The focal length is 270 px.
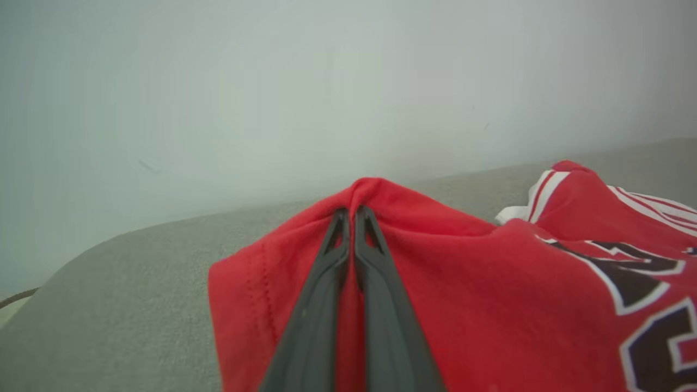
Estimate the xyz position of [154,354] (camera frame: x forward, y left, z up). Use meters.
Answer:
(0.166, 0.126, -0.095)

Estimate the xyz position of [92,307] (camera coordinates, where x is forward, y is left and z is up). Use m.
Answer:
(0.205, 0.208, -0.082)

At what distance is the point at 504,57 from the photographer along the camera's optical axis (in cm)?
38.5

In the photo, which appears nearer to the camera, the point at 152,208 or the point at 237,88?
the point at 237,88

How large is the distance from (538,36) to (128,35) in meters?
0.557

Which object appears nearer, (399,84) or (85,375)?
(85,375)

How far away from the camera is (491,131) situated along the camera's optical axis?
44.3 centimetres

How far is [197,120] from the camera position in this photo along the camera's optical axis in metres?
0.373

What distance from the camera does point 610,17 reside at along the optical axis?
369 mm

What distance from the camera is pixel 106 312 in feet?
0.654

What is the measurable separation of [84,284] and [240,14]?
0.341 meters

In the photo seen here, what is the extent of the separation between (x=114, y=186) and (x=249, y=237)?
31.2 cm

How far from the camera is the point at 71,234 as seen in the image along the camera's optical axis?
43.6 centimetres

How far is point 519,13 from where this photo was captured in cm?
35.6

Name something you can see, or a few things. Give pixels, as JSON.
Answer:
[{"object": "red garment", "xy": [490, 283]}]

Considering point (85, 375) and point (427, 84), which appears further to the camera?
point (427, 84)

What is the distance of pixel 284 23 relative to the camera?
330mm

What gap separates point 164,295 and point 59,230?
413 millimetres
